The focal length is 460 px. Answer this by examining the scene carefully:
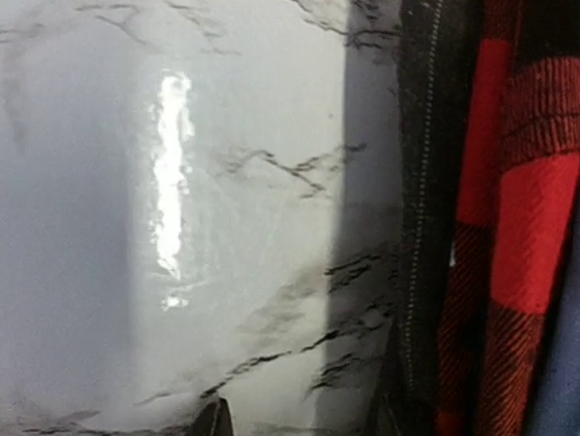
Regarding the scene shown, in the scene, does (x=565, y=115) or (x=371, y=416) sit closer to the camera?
(x=565, y=115)

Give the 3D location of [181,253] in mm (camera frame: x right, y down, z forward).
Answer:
(-23, 8, 94)

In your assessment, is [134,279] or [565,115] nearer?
[565,115]

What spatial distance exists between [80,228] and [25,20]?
0.045 meters

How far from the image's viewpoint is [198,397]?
0.319ft

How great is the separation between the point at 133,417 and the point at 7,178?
58 millimetres

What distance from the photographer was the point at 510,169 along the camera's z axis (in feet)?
0.204

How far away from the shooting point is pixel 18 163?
80mm

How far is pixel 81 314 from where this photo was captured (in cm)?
8.7

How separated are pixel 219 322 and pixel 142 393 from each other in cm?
2.4

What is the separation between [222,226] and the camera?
97 mm

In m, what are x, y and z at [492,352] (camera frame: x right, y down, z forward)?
(0.030, 0.021, 0.063)

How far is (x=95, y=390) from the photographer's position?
89 millimetres

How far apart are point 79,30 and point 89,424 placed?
0.085m

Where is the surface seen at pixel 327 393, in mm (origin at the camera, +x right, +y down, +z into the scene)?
(9, 44, 110)

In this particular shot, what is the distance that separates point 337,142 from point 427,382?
57 mm

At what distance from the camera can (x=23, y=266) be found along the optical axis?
0.268ft

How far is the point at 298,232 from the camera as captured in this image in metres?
0.103

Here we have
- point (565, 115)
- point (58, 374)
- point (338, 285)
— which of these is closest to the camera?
point (565, 115)

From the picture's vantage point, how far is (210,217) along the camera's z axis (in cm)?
9.6

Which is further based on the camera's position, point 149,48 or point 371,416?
point 371,416

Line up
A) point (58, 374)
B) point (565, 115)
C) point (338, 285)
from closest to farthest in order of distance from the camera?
point (565, 115) → point (58, 374) → point (338, 285)
